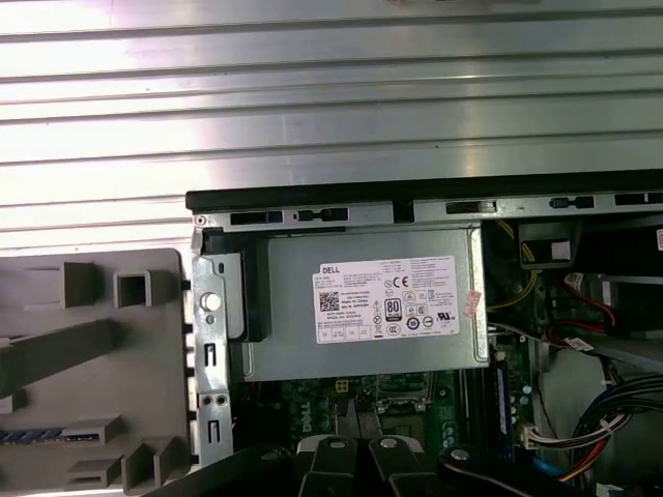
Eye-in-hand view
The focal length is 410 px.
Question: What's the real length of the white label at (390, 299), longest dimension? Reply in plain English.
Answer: The true length of the white label at (390, 299), not its pixel size, is 0.077 meters.

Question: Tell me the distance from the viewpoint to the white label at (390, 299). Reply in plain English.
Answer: Relative to the camera, the white label at (390, 299) sits at a depth of 0.221 meters.

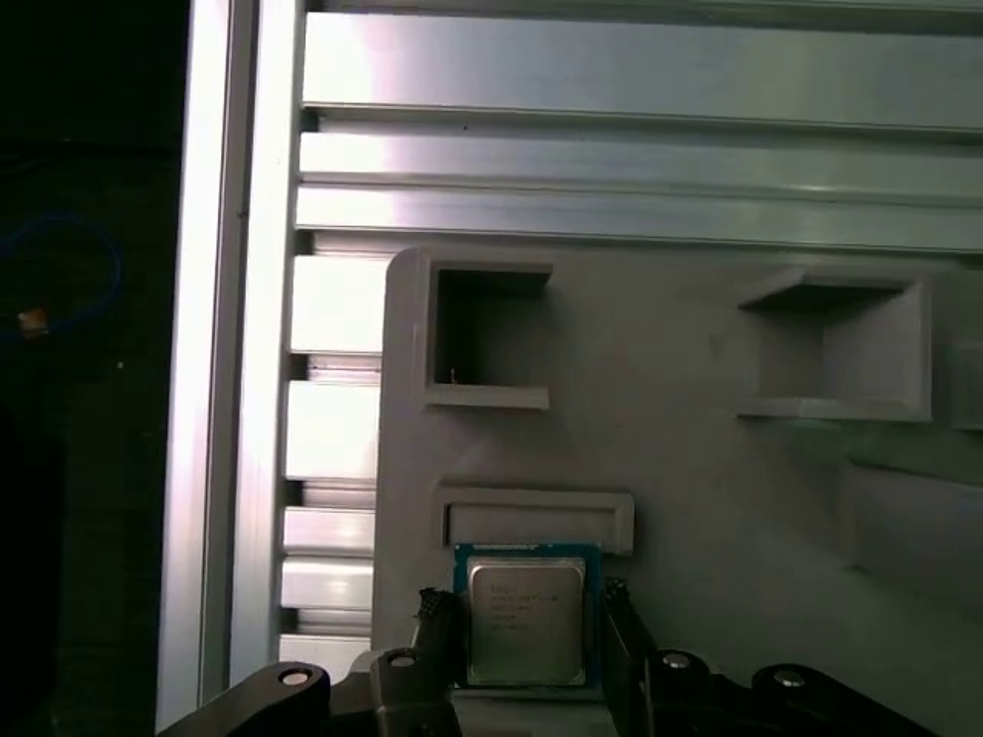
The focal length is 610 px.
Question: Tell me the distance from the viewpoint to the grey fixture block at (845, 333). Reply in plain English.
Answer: Relative to the camera, the grey fixture block at (845, 333) sits at a depth of 0.174 meters.

